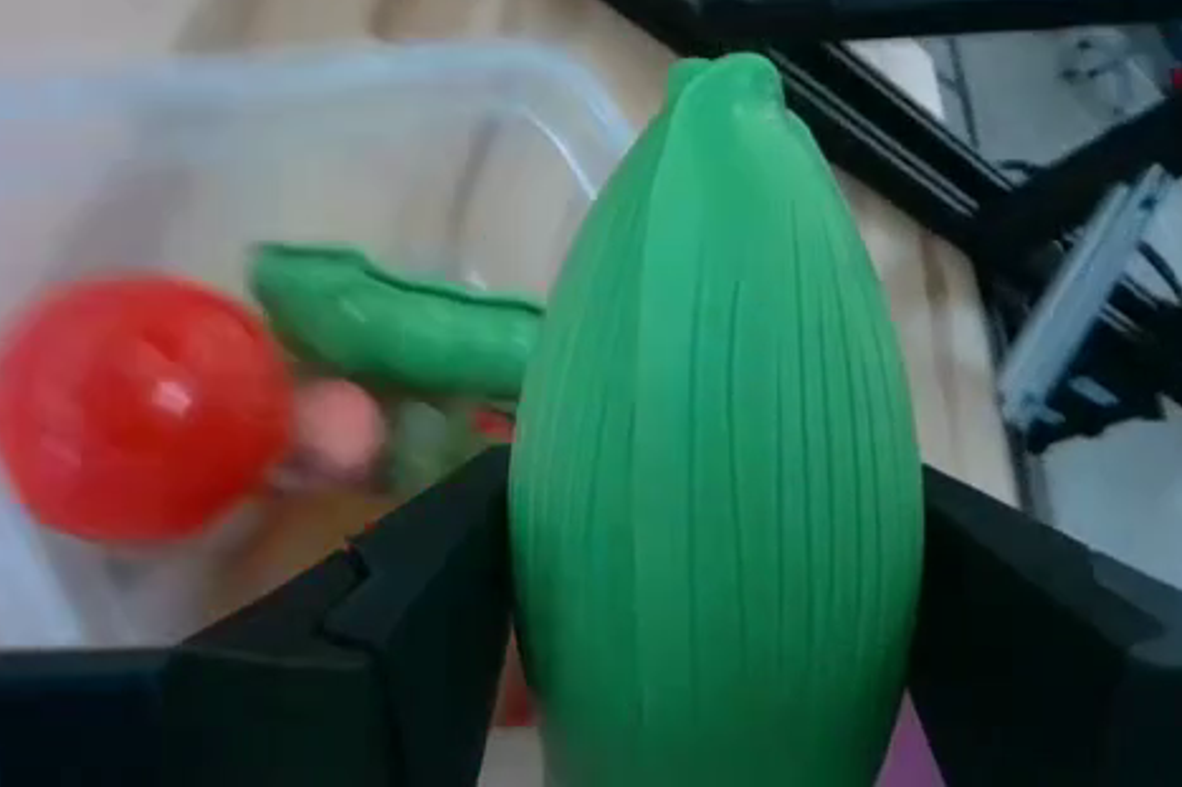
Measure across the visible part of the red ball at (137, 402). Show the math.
True size: about 5.6 cm
Endpoints: (111, 279), (166, 539)
Apparent size = sqrt((166 - 111)^2 + (539 - 279)^2) = 266 px
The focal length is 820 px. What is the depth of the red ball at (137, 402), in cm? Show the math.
Distance = focal length * true size / apparent size = 820 * 5.6 / 266 = 17.3 cm
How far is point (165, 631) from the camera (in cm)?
18.9
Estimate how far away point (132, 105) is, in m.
0.242
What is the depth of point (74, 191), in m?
0.221
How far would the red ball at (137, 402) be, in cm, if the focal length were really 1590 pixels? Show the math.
Distance = focal length * true size / apparent size = 1590 * 5.6 / 266 = 33.5 cm
